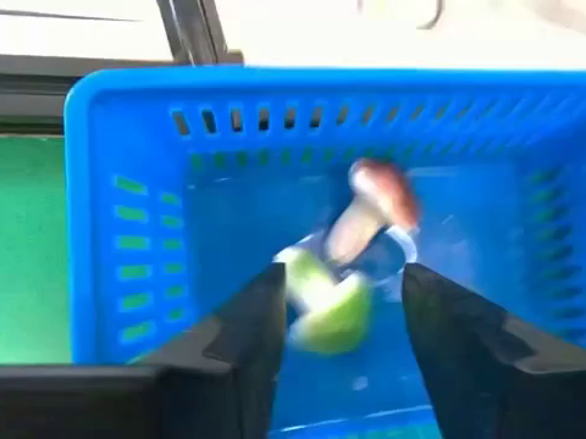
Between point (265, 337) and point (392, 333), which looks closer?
point (265, 337)

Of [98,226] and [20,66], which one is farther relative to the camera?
[20,66]

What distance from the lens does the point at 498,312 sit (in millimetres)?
73

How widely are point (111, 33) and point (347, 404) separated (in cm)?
15.0

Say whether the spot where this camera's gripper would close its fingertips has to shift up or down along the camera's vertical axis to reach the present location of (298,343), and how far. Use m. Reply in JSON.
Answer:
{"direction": "down", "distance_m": 0.022}

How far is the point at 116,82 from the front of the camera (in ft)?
0.282

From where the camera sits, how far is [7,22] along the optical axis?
140 millimetres

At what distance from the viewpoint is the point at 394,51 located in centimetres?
15.0

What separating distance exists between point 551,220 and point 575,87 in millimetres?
56

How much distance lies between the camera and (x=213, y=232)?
13.4 centimetres

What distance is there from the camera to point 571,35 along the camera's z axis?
0.157 metres

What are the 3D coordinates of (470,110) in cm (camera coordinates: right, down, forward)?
(4.9, -3.0, 10.6)

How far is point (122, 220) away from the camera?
0.314 ft

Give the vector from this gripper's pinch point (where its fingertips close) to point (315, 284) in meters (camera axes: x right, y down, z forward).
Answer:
(-0.010, 0.003, 0.018)

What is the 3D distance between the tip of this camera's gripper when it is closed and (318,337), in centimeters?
2.7

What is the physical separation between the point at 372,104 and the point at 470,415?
2.85 inches

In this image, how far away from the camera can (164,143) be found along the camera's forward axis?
0.355 feet

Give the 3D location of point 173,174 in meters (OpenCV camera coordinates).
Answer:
(-0.036, -0.014, 0.123)

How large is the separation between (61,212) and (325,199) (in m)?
0.090

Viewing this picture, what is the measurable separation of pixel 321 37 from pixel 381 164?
0.056m

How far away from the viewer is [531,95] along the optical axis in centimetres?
10.1

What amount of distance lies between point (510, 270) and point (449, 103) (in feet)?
0.242

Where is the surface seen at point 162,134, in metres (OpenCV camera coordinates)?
(-0.033, -0.022, 0.105)

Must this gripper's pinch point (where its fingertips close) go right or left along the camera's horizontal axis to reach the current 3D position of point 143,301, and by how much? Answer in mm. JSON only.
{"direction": "left", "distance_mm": 54}

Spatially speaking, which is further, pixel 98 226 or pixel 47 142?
pixel 47 142
